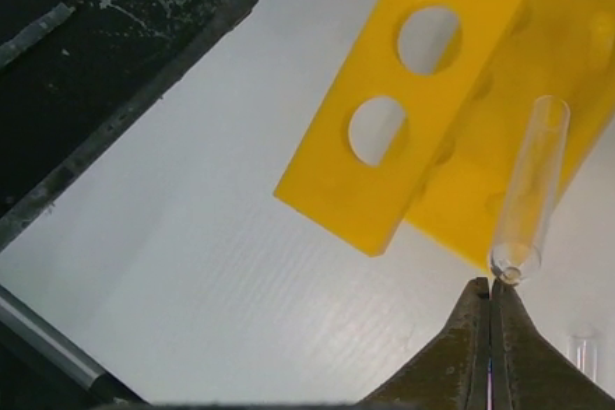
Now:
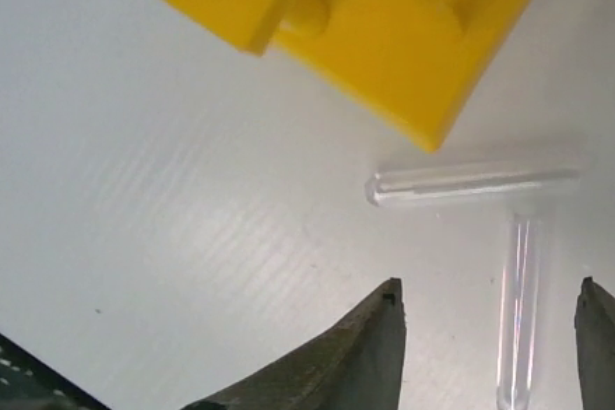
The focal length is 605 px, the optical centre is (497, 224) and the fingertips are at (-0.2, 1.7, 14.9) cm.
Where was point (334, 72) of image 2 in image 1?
[430, 230]
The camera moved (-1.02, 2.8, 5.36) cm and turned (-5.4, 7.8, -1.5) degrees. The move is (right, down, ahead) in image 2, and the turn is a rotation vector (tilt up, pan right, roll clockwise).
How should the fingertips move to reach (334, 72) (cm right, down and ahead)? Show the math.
Match in image 1: (430, 230)
Lens distortion: small
Without the rotation = (430, 230) rotated by (5.4, -7.8, 1.5) degrees = (345, 169)
Shift in y = 169 - 72 = 97 px
Pixels from centre = 169 - 224 = -55 px
Depth = (focal length * move down - pixels from centre * move ahead) / shift = (605 * 2.8 - (-55) * 5.36) / 97 = (1694 - (-294.8)) / 97 = 1988.8 / 97 = 20.5 cm
Right of the camera = (x - centre x) * depth / focal length = (334 - 497) * 20.5 / 605 = -5.5 cm
Down from the camera = (y - centre y) * depth / focal length = (72 - 224) * 20.5 / 605 = -5.2 cm
Offset = (right, down, depth) - fingertips = (-5.5, -5.2, 20.5) - (-0.2, 1.7, 14.9) = (-5.3, -6.9, 5.6) cm
Between the fingers? no
